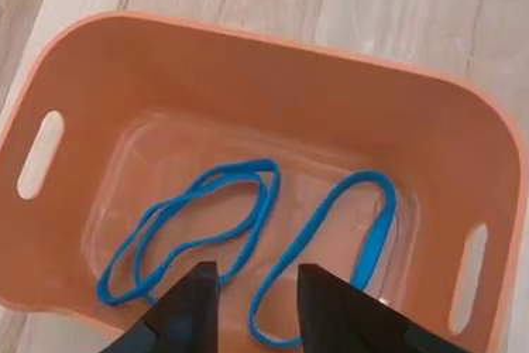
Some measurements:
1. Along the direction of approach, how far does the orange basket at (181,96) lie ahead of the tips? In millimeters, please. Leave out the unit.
95
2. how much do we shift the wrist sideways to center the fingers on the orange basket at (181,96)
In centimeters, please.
2.5 to the left
